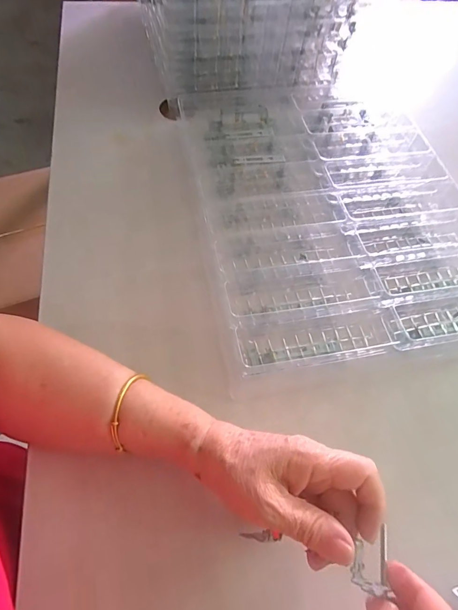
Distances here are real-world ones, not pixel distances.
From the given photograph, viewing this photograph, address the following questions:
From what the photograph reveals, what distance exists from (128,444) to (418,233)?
425 mm

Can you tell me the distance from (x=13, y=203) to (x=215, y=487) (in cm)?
82.7

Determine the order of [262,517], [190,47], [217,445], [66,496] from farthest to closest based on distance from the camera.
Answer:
[190,47] > [66,496] > [217,445] > [262,517]

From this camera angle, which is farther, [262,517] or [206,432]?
[206,432]

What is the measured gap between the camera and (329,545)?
0.819ft

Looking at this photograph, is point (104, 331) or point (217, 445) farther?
point (104, 331)

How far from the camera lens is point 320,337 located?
1.284ft

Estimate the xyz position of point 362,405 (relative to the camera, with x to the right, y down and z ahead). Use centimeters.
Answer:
(13.6, 10.2, 38.0)

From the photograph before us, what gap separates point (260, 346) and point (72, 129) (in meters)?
0.443

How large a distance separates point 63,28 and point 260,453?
92.0cm

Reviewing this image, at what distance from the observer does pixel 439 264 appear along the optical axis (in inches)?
17.52

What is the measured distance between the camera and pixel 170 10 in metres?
0.478

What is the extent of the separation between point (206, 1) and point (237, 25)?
0.163 feet

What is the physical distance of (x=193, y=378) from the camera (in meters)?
0.372

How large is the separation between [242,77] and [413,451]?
0.560 m

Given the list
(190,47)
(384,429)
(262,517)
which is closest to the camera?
(262,517)

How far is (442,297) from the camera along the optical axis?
417 mm

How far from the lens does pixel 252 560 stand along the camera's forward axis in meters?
0.310

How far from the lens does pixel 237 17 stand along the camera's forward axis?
1.596 ft

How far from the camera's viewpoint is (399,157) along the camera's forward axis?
0.521 m

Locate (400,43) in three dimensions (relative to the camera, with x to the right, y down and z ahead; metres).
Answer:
(0.277, -0.423, 0.577)

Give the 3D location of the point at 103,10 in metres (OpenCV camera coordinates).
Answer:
(-0.266, -0.625, 0.749)

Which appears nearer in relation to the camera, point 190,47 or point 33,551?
point 33,551
